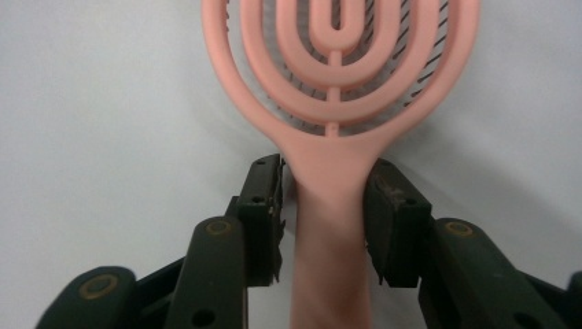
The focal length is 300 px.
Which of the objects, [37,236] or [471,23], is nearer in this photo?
[471,23]

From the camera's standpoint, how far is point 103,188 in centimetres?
11.8

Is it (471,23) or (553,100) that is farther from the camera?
(553,100)

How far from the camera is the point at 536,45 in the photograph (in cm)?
10.6

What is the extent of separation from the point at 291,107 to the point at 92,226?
96 mm

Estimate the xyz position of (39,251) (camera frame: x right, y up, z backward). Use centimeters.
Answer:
(-10.1, -3.5, -11.9)

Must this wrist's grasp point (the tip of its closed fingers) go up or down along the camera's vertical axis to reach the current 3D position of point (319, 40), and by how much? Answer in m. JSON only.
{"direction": "up", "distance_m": 0.041}

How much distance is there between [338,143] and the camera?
0.084 metres

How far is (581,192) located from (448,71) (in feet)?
0.238

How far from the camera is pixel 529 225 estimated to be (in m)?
0.104

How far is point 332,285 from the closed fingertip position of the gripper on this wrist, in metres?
0.039

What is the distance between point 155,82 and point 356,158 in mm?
85

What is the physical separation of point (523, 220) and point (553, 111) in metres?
0.040

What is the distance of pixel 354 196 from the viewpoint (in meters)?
0.085

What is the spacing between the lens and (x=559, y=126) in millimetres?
104

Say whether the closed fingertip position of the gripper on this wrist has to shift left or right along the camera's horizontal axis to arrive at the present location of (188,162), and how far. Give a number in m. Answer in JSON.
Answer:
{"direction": "left", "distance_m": 0.048}

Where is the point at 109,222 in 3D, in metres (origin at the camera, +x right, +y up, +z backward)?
(-0.072, -0.023, -0.117)

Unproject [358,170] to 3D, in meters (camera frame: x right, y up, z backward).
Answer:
(0.019, -0.002, -0.085)

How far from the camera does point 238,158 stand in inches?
4.49

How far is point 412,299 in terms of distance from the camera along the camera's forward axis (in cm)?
11.2

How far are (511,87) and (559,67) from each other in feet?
0.056

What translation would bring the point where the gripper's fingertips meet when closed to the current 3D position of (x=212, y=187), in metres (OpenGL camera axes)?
(-0.039, -0.002, -0.002)

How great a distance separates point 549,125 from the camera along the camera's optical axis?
0.343 ft

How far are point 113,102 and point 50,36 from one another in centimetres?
3.9

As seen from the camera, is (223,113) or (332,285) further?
(223,113)
